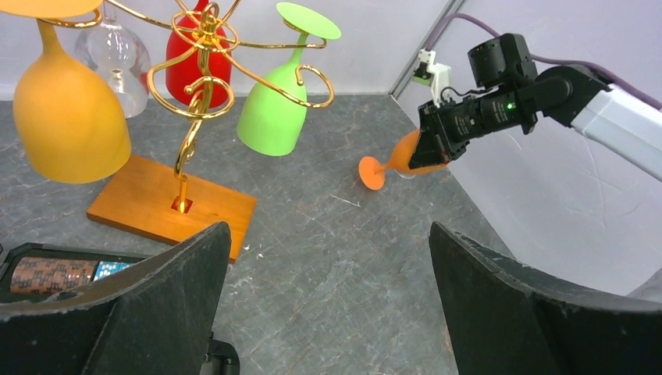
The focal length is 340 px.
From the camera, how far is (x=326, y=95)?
2.916ft

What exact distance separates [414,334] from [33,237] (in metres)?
0.572

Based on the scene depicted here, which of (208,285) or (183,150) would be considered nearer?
(208,285)

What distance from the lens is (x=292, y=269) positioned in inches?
21.68

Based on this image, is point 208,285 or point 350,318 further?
point 350,318

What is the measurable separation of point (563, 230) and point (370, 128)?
506mm

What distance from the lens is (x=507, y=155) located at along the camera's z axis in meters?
0.828

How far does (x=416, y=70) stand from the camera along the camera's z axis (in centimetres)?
51.4

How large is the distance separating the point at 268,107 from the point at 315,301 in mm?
308

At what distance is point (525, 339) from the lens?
7.5 cm

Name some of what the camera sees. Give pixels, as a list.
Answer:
- gold wire wine glass rack (187,148)

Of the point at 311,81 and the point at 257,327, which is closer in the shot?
the point at 257,327

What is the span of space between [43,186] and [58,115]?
0.285m

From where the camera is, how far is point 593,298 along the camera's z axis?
2.76 inches

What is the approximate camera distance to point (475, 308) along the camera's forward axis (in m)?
0.102

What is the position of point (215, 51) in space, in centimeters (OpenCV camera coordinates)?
(-10.6, -12.0, 29.4)

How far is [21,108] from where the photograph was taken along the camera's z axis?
26.5 centimetres

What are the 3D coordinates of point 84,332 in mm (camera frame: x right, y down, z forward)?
(-46, 26, 61)
